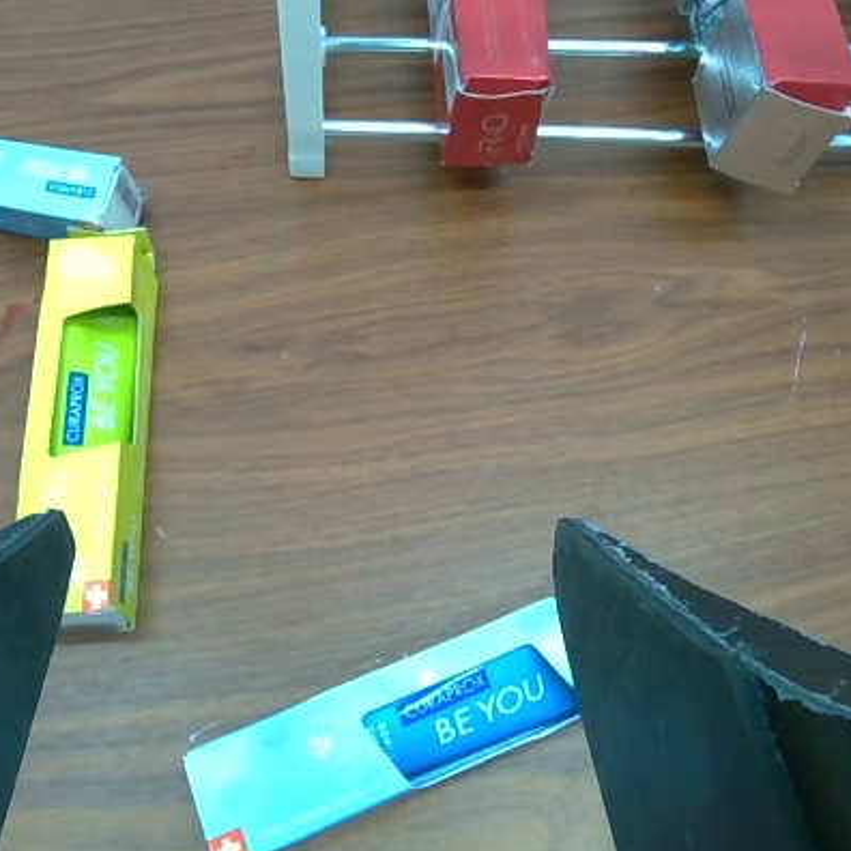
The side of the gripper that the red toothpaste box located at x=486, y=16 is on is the right.
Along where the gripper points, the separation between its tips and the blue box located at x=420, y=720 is 2.0 cm.
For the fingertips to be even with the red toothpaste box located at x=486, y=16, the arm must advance 27.4 cm.
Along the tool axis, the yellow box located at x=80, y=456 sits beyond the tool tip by 10.7 cm.
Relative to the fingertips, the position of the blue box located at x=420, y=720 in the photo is lower.
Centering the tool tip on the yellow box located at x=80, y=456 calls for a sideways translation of 9.1 cm left.
